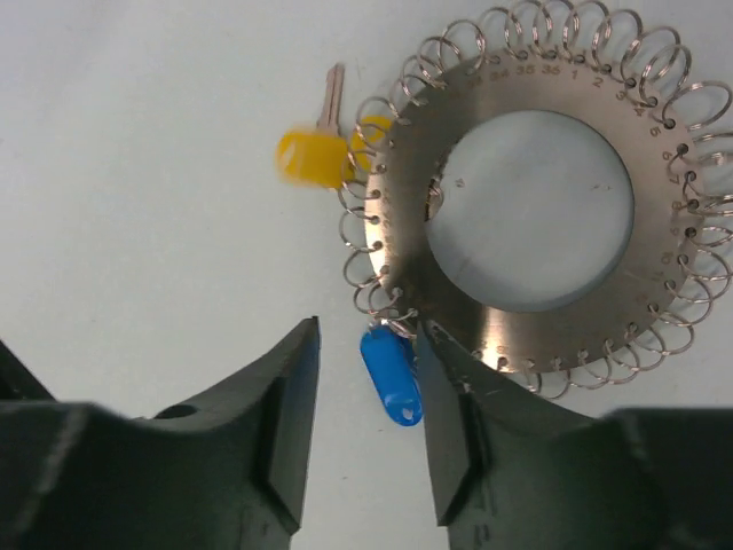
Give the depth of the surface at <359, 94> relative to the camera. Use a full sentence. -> The distance from the camera to the surface at <359, 94> is 0.211m.
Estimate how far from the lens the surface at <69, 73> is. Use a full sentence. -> The camera depth at the surface at <69, 73> is 0.243m.
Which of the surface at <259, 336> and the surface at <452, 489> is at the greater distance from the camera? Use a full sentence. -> Measured from the camera, the farther of the surface at <259, 336> and the surface at <452, 489> is the surface at <259, 336>.
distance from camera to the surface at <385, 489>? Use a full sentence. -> From the viewpoint of this photo, the surface at <385, 489> is 0.226m away.
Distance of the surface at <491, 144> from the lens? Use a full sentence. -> The camera sees the surface at <491, 144> at a depth of 0.200m.
